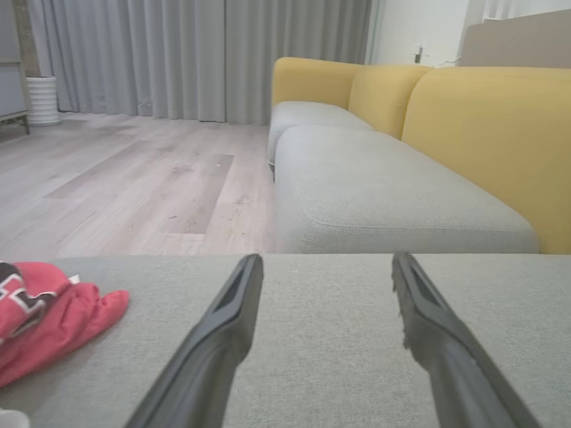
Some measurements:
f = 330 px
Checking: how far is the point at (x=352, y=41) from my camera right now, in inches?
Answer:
136.9 in
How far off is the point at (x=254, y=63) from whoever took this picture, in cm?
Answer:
352.3 cm
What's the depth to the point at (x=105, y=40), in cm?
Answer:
338.0 cm
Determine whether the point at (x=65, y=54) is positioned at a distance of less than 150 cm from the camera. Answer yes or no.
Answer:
no
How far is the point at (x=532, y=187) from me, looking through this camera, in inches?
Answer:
29.8 in
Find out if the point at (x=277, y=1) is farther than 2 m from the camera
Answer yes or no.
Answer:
yes
